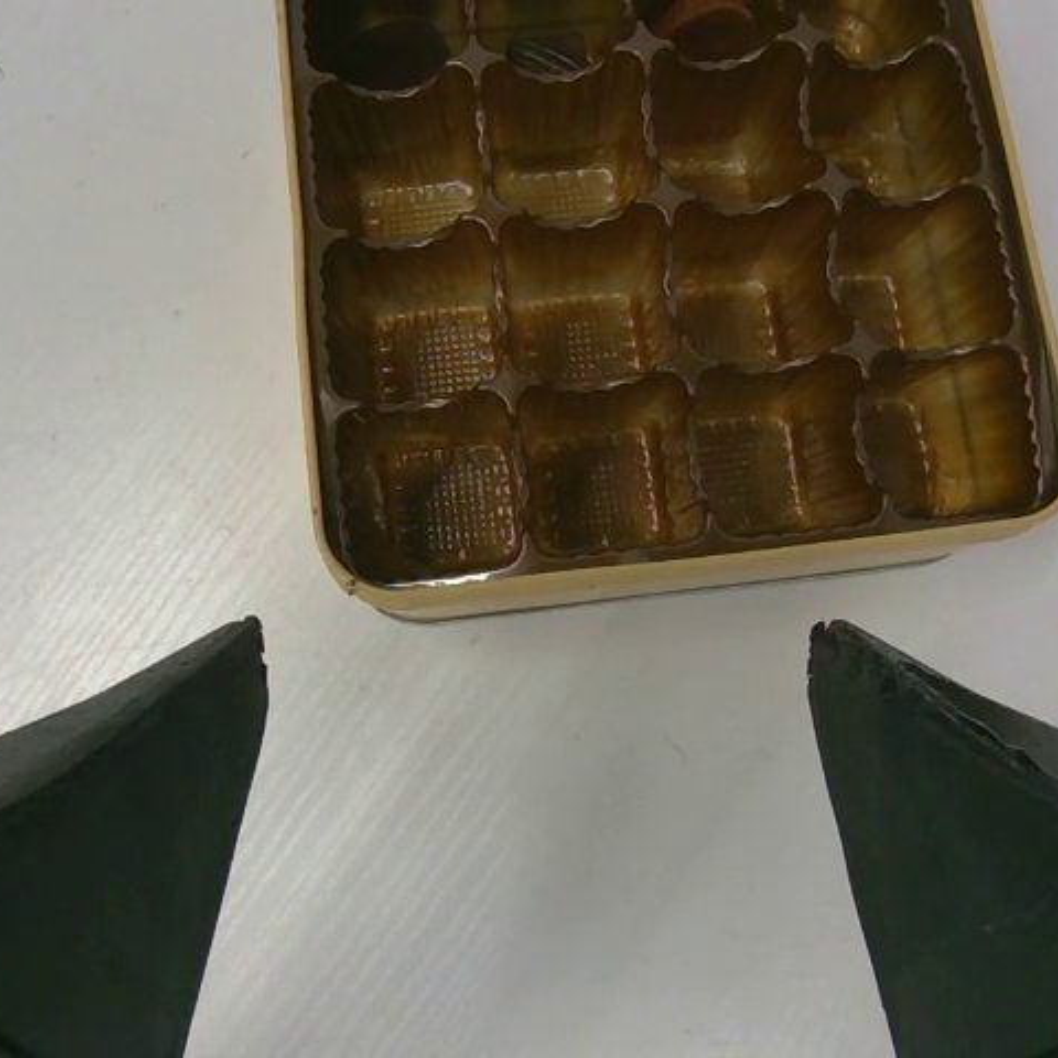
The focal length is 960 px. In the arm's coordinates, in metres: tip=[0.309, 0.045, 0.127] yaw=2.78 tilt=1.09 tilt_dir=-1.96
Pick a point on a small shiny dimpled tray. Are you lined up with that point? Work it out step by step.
Small shiny dimpled tray: pixel (682, 353)
Going straight down, the gripper lands at: (515, 677)
Offset right in the image ≈ 0.038 m
Offset up in the image ≈ 0.073 m
Image right, in the arm's axes = (cos(yaw), sin(yaw)) = (cos(2.78), sin(2.78)) = (-0.935, 0.354)
Image up, in the arm's axes = (-sin(yaw), cos(yaw)) = (-0.354, -0.935)
Move = offset right × image right + offset up × image up = 0.038 × (-0.935, 0.354) + 0.073 × (-0.354, -0.935) = (-0.061, -0.055) m
Goal = tip + move = (0.309, 0.045) + (-0.061, -0.055) = (0.248, -0.010) m
Distance to move = √((-0.061)² + (-0.055)²) = 0.082 m
Lined up (within 0.02 m)? 0.082 ≥ 0.02, so no
